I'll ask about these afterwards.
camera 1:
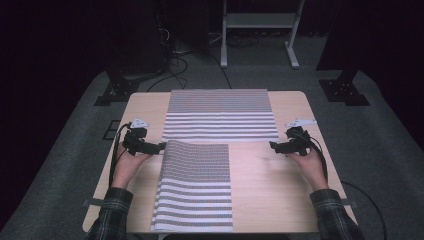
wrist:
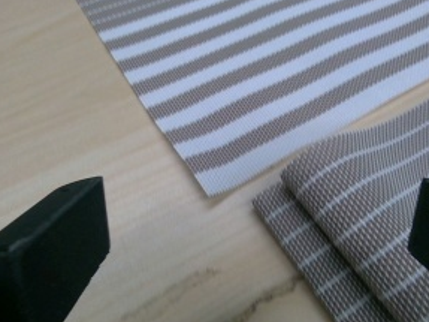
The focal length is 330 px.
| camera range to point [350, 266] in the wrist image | 13.9 cm |
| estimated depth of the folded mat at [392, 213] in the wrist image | 12.7 cm |
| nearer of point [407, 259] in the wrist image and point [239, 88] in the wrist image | Point [407, 259] in the wrist image |
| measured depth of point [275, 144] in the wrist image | 18.3 cm |
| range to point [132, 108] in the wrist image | 19.9 cm |
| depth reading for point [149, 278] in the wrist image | 14.8 cm |
